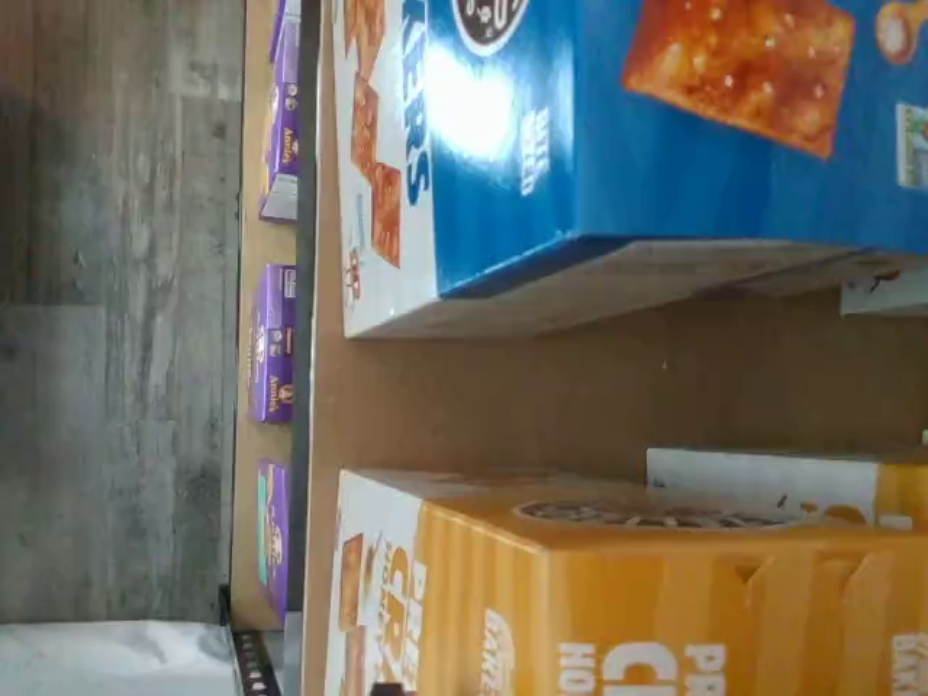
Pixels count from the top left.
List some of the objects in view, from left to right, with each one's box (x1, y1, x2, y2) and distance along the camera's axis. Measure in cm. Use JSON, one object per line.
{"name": "white plastic bag", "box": [0, 622, 238, 696], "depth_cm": 88.8}
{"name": "purple box", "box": [249, 264, 296, 423], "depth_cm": 75.6}
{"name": "purple box", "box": [258, 460, 289, 622], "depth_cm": 81.5}
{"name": "purple box", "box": [260, 17, 300, 222], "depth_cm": 88.7}
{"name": "yellow cracker box", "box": [325, 471, 928, 696], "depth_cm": 16.5}
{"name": "blue cracker box", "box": [331, 0, 928, 336], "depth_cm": 15.5}
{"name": "yellow cracker box", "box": [647, 448, 928, 532], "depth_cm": 23.1}

